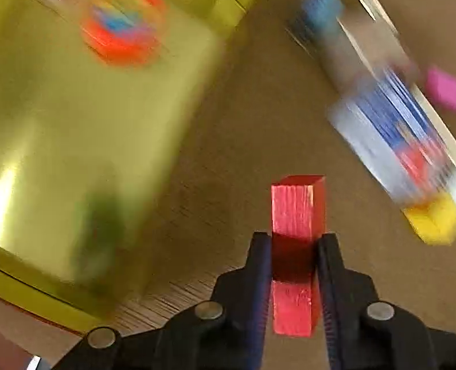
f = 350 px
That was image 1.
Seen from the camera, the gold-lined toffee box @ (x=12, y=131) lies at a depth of 18.1 centimeters.
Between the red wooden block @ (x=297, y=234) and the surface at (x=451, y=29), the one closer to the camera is the red wooden block @ (x=297, y=234).
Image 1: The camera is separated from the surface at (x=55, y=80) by 19.1 centimeters.
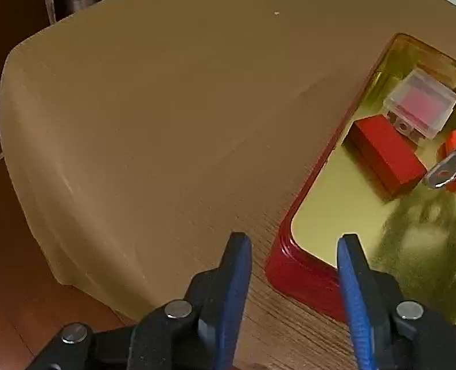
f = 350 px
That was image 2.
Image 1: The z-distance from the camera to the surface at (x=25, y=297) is 17.2 centimeters.
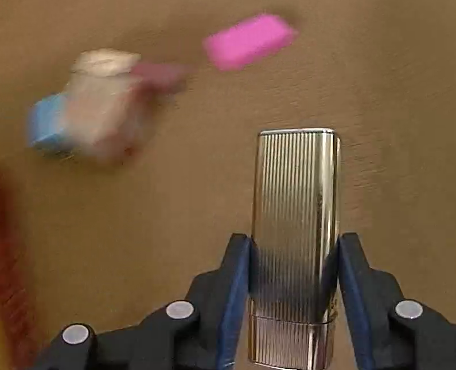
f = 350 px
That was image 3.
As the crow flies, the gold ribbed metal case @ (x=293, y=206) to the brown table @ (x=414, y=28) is 32.1 centimeters.
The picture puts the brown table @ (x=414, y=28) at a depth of 31.4 centimeters.
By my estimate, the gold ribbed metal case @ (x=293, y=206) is 11.1 centimeters from the camera.
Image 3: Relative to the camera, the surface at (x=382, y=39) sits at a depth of 30.5 centimeters.
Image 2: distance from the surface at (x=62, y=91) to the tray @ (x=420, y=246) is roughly 31.6 centimeters
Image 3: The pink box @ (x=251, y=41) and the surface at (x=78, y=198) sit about 19.3 centimeters from each other.
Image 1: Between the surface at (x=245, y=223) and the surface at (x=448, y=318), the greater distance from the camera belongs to the surface at (x=448, y=318).
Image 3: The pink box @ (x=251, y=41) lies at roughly 29.0 centimeters from the camera.
